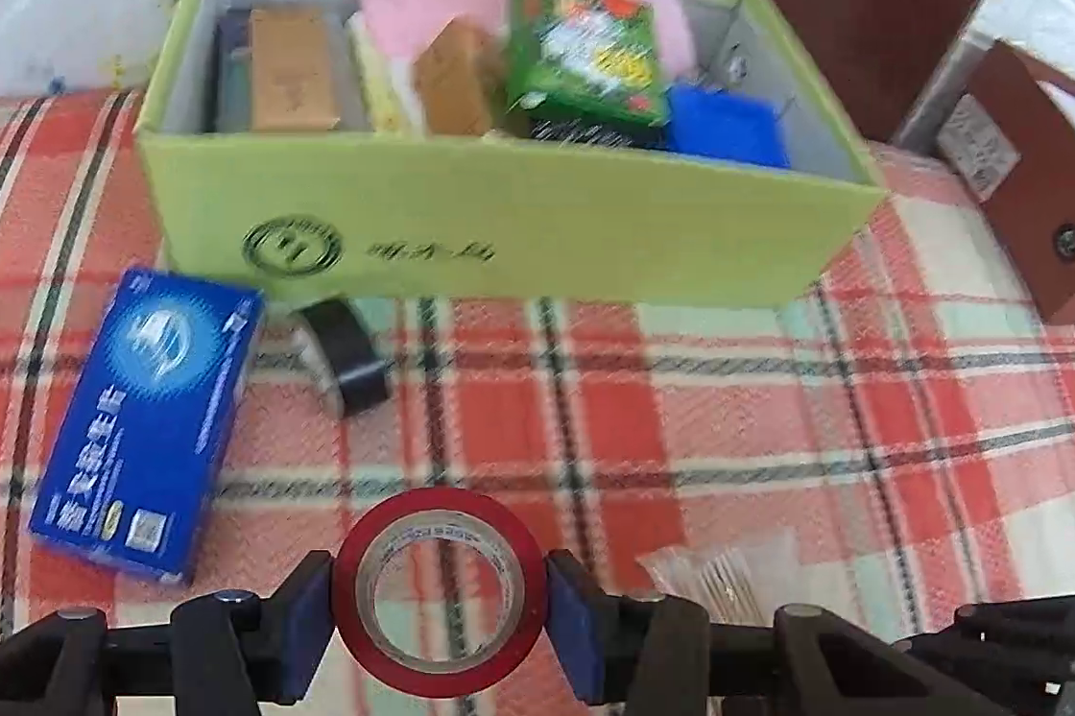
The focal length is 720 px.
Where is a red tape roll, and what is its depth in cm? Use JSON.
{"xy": [458, 515], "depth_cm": 14.4}
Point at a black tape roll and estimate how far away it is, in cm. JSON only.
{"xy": [335, 346], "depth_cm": 23.7}
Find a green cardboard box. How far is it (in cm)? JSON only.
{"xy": [341, 212], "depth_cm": 23.4}
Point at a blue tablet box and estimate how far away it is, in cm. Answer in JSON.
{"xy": [127, 481], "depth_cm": 21.4}
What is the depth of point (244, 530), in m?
0.232
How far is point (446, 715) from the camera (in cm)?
21.3
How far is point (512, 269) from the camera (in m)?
0.273
